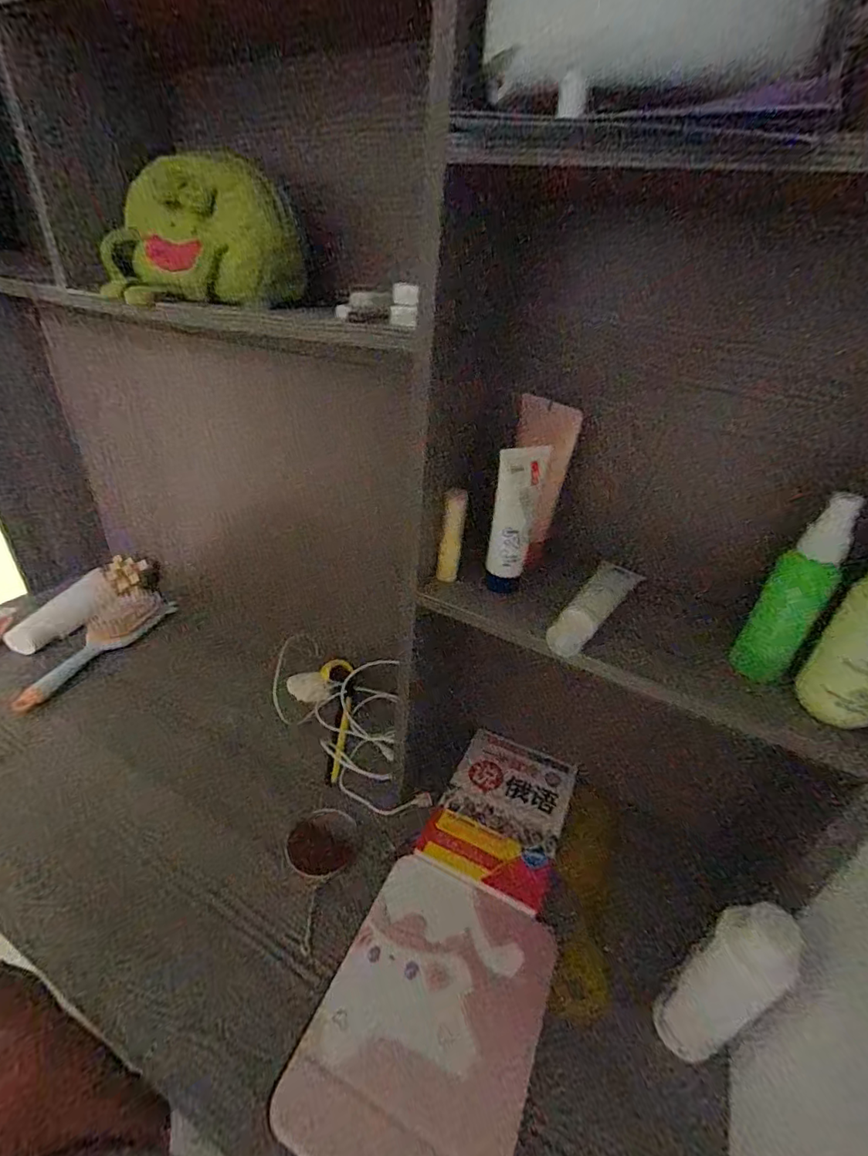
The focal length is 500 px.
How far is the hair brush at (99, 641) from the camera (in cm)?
68.2
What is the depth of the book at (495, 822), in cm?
51.3
